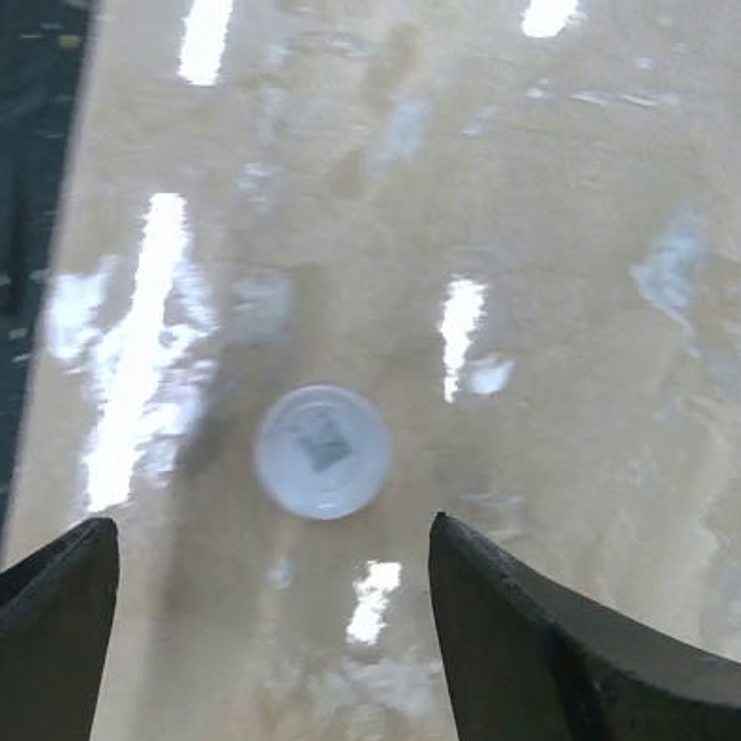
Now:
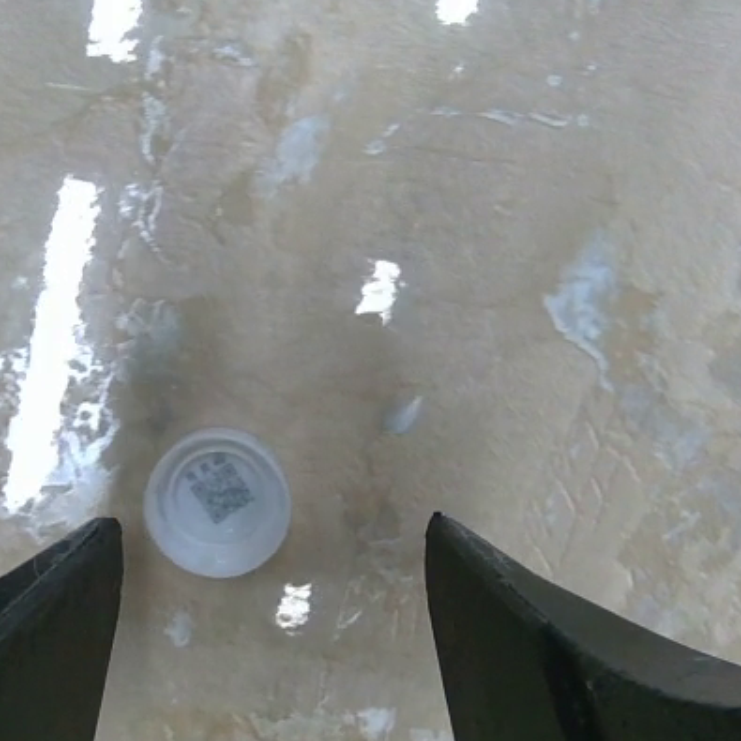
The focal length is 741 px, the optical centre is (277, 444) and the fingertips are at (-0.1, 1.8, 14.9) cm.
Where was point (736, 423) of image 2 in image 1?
out of view
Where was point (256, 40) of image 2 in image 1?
[367, 33]
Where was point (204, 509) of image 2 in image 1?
[309, 459]
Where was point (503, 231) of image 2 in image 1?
[594, 204]
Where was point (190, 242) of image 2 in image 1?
[303, 215]
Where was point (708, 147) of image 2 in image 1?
out of view
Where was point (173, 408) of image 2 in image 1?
[282, 365]
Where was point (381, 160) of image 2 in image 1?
[479, 139]
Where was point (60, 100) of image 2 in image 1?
[195, 90]
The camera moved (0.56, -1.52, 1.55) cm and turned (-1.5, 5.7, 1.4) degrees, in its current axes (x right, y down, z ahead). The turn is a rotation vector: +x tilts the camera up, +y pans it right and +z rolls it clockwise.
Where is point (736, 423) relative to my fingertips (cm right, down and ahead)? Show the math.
Match in image 1: out of view, so can't triangulate
Estimated depth ~ 16.9 cm
Right of the camera = (x - centre x) * depth / focal length = (736 - 277) * 16.9 / 741 = 10.5 cm
Down from the camera = (y - centre y) * depth / focal length = (423 - 444) * 16.9 / 741 = -0.5 cm
Offset = (right, down, depth) - fingertips = (10.5, -0.5, 16.9) - (-0.1, 1.8, 14.9) = (10.6, -2.3, 2.0) cm
Is that point where the fingertips would close? no
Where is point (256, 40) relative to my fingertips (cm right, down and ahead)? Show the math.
Match in image 1: (367, 33)
Lens distortion: small
Corrected for the turn = (367, 33) rotated by (1.5, -5.7, -1.4) degrees = (283, 9)
Shift in y = 9 - 40 = -31 px
Pixels from centre = 9 - 444 = -435 px
Depth = (focal length * move down - pixels from centre * move ahead) / shift = (741 * (-1.52) - (-435) * 1.55) / (-31) = (-1126.32 - (-674.25)) / (-31) = -452.07 / (-31) = 14.6 cm
Right of the camera = (x - centre x) * depth / focal length = (256 - 277) * 14.6 / 741 = -0.4 cm
Down from the camera = (y - centre y) * depth / focal length = (40 - 444) * 14.6 / 741 = -8.0 cm
Offset = (right, down, depth) - fingertips = (-0.4, -8.0, 14.6) - (-0.1, 1.8, 14.9) = (-0.3, -9.8, -0.3) cm
Is that point where the fingertips would close? no
